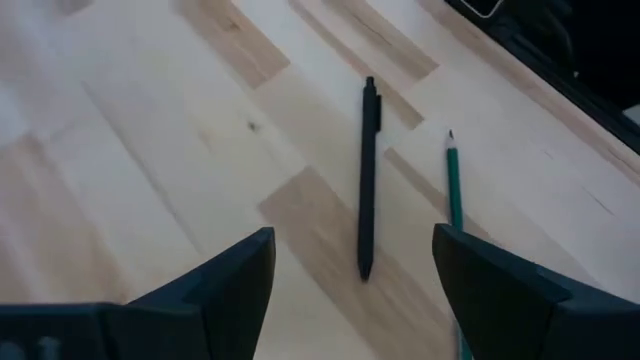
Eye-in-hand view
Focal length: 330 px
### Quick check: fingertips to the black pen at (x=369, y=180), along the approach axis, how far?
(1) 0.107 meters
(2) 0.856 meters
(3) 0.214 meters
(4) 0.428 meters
(1)

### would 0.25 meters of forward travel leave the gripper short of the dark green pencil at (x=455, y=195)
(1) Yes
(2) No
(2)

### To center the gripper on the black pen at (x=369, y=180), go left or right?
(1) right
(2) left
(1)

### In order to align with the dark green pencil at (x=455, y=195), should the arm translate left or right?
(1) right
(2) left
(1)

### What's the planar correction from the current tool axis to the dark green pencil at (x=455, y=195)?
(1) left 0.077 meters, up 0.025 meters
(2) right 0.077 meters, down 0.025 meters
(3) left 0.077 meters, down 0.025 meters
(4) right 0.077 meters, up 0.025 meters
(2)

